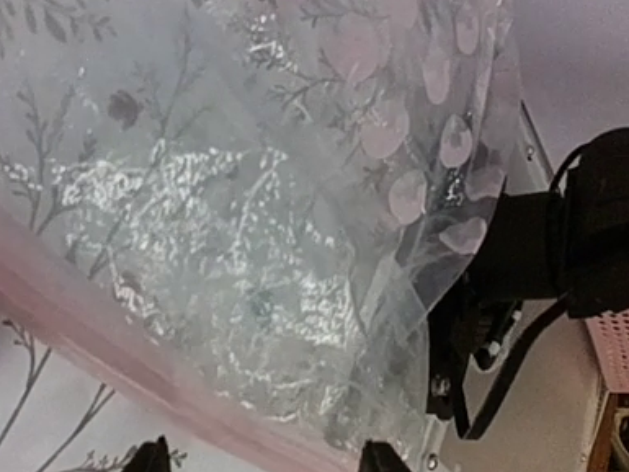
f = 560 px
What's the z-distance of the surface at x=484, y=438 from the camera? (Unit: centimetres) 36.8 cm.
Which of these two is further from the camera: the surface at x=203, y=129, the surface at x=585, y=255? The surface at x=585, y=255.
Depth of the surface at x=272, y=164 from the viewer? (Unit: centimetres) 21.8 cm.
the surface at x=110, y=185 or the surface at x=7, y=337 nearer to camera The surface at x=7, y=337.
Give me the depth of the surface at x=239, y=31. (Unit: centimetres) 20.9 cm.
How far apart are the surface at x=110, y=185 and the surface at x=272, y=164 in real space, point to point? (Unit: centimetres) 7.5 cm.
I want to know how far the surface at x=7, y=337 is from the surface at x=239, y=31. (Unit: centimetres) 14.4 cm.
